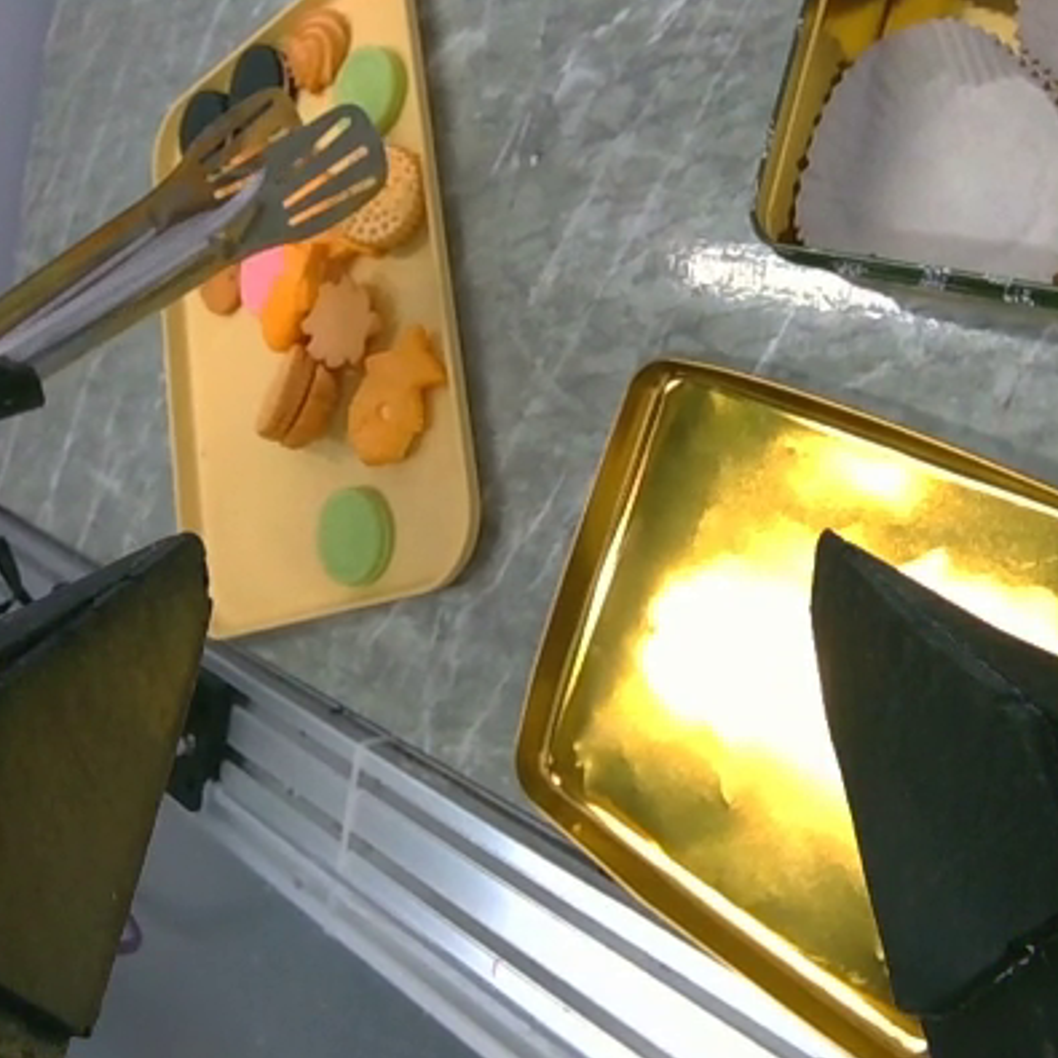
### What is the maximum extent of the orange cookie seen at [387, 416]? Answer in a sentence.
I make the orange cookie seen at [387, 416] about 0.062 m.

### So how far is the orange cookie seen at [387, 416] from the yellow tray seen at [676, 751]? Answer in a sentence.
I'd say 0.187 m.

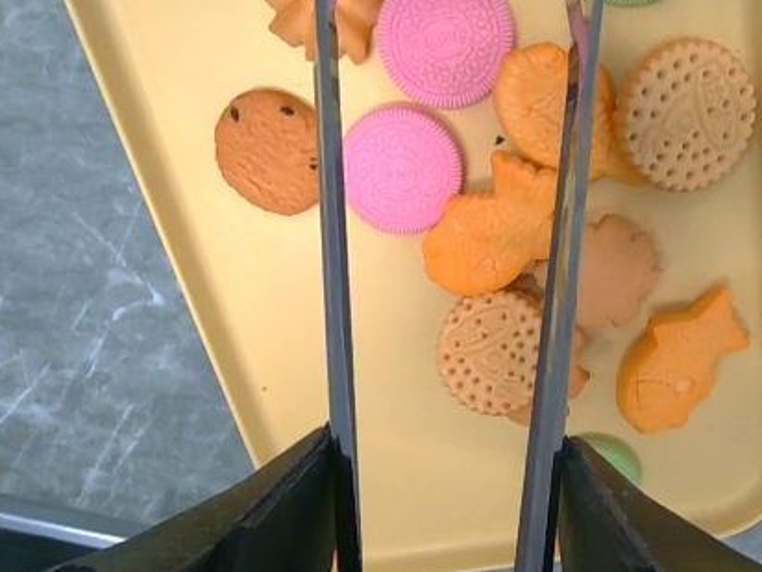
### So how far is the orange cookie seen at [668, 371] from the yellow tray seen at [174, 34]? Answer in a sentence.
I'd say 0.211 m.

